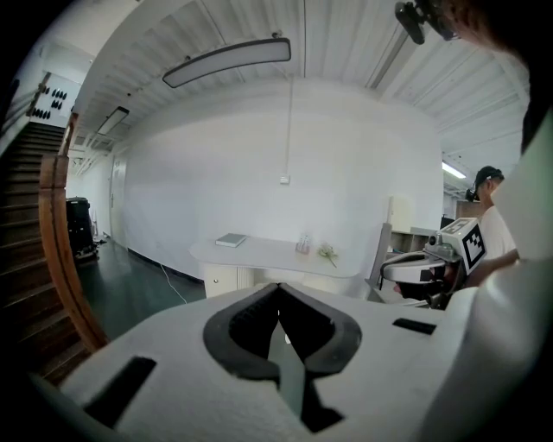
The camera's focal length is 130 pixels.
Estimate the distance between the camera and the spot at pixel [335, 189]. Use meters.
1.150 metres
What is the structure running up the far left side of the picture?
It is a staircase with dark steps and a wooden railing.
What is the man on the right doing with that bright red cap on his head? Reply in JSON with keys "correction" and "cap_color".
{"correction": "The cap on the man at the right is not bright red; it is dark.", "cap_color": "black or very dark"}
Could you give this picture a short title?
Gripper's view of a white-walled workspace
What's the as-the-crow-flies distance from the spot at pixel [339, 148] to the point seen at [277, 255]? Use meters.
1.132 metres
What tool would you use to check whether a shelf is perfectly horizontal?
A spirit level
